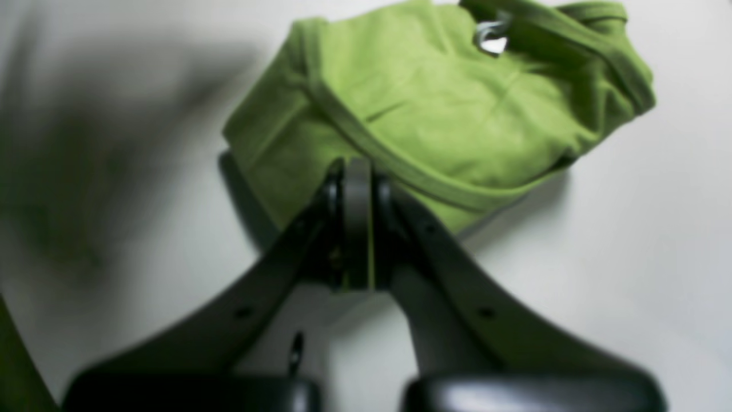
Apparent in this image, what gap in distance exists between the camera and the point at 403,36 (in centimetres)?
14.7

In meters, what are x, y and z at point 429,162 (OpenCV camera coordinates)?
(0.026, -0.018, 0.130)

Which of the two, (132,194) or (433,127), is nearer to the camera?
(433,127)

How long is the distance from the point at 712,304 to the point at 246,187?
30.3cm

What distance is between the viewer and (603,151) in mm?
206

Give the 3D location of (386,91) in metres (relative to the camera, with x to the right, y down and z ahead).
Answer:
(0.009, -0.050, 0.136)

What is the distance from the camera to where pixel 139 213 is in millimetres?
184

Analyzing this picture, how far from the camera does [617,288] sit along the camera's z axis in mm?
191

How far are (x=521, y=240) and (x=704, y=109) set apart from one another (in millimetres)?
177

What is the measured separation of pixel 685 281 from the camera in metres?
0.197

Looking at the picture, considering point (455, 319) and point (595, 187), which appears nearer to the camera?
point (455, 319)

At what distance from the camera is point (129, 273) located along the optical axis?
0.582 ft

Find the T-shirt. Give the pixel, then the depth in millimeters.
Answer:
[435, 115], 134 millimeters

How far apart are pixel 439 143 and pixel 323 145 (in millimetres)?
48

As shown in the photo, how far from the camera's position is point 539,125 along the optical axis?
0.135m

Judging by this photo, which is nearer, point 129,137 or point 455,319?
point 455,319

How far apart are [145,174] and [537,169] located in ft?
0.707

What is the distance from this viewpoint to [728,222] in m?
0.208
